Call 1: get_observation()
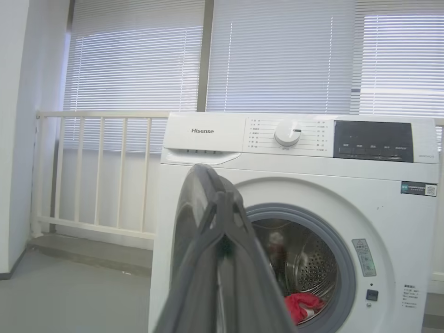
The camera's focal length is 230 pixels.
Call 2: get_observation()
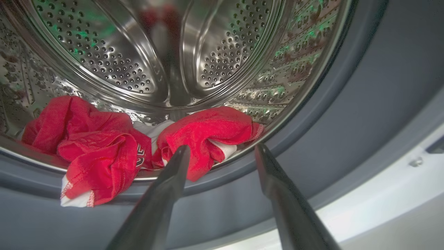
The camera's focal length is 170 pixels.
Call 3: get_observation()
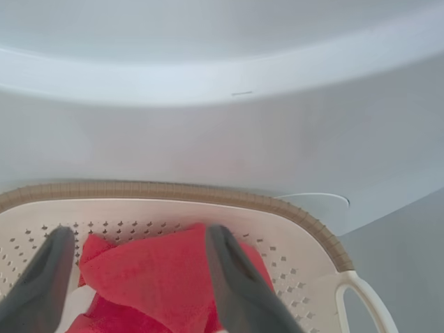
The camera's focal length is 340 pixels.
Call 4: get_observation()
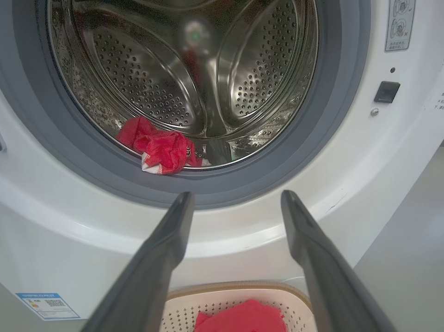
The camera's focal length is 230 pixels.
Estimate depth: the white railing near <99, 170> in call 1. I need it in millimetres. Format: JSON {"answer_mm": 1401}
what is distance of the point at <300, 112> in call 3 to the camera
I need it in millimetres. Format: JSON {"answer_mm": 243}
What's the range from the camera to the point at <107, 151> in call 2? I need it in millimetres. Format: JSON {"answer_mm": 166}
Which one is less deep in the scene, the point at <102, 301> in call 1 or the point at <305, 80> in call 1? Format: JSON {"answer": "point at <102, 301> in call 1"}
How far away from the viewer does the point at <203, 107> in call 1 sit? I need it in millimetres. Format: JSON {"answer_mm": 1341}
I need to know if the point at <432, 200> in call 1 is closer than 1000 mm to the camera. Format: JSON {"answer": true}
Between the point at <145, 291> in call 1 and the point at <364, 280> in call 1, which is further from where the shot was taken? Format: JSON {"answer": "point at <145, 291> in call 1"}
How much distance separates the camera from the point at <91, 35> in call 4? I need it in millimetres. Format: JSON {"answer_mm": 526}
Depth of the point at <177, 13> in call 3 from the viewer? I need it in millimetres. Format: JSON {"answer_mm": 181}
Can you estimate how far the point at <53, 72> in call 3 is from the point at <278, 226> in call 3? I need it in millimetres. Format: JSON {"answer_mm": 193}
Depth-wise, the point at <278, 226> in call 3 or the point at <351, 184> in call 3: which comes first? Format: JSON {"answer": "point at <278, 226> in call 3"}
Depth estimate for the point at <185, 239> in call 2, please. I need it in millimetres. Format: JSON {"answer_mm": 147}
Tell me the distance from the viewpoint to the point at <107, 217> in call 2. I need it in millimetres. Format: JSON {"answer_mm": 154}
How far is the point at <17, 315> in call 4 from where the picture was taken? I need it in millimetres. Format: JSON {"answer_mm": 466}
